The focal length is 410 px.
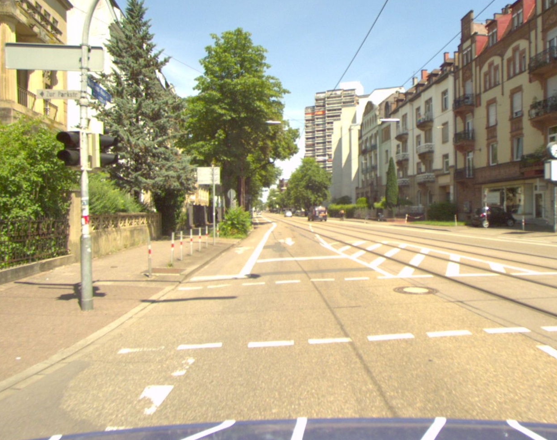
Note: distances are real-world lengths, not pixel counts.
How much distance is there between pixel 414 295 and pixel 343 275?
2.95 m

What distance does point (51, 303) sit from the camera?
7765 millimetres

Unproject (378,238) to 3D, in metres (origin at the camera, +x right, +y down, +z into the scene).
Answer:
(5.70, 1.03, 22.65)

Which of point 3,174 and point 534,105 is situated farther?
point 534,105

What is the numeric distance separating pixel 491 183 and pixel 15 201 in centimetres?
3443

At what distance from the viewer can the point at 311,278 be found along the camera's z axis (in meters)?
9.69

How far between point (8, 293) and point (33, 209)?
103 inches

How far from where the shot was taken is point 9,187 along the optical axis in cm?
1000

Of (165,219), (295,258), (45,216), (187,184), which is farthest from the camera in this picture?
(165,219)

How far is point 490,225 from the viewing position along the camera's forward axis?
2896cm

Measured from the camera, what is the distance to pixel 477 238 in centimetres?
2311

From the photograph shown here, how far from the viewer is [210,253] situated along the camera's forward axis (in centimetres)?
1590

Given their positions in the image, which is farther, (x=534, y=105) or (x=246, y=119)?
(x=534, y=105)

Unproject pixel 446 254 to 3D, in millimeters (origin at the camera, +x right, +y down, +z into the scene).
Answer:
(6025, 1223, 14213)

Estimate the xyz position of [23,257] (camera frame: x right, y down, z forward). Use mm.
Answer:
(-5587, 828, 9447)

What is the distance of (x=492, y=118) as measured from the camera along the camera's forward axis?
35250 mm

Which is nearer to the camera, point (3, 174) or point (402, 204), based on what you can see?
point (3, 174)

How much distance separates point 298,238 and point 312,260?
916 cm

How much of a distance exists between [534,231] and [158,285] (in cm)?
2439

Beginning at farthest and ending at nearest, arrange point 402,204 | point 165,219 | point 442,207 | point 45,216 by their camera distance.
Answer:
point 402,204
point 442,207
point 165,219
point 45,216

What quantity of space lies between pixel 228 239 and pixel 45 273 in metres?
14.3

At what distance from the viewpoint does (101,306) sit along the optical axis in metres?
7.65

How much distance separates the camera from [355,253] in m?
15.2
